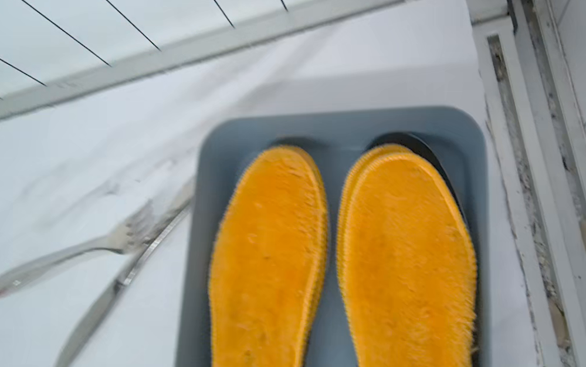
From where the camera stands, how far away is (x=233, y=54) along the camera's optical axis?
0.35m

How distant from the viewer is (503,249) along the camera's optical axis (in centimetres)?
23.5

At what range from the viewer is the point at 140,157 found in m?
0.35

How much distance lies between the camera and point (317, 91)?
1.024 feet

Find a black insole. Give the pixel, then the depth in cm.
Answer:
(427, 150), 24.7 cm

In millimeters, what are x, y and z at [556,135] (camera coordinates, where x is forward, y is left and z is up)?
(271, -194, 33)

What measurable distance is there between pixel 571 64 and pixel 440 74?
0.332 ft

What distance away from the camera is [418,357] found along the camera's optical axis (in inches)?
8.09

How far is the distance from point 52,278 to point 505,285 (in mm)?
354

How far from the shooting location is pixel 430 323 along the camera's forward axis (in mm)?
208

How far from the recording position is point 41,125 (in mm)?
403

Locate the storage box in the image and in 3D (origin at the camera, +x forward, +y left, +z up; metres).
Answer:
(336, 123), at (0.267, -0.030, 0.037)

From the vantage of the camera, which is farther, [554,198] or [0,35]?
[0,35]

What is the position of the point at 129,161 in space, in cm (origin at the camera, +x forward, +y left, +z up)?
(35.6, 13.7, 1.6)

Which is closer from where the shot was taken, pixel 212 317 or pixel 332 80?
pixel 212 317

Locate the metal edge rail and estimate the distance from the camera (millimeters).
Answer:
(536, 222), 245 millimeters

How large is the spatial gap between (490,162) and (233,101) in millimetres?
204

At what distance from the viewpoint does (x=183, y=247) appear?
1.035 feet

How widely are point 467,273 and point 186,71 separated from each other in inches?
10.95
